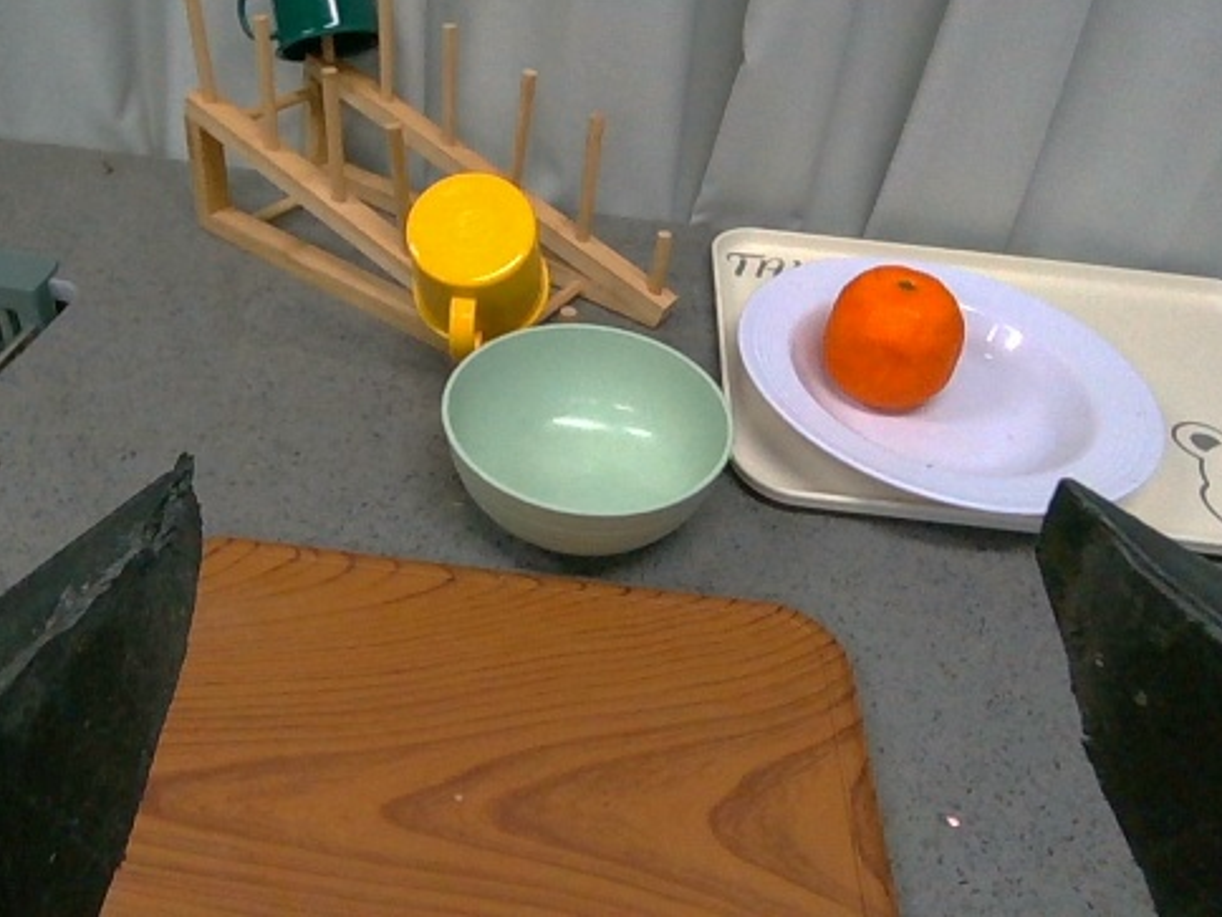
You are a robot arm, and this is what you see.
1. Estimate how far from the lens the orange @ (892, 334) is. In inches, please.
~21 inches
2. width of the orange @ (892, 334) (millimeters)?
~71 millimeters
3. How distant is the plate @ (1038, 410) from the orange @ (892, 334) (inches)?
~5 inches
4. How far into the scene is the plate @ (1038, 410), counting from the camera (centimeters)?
~59 centimeters
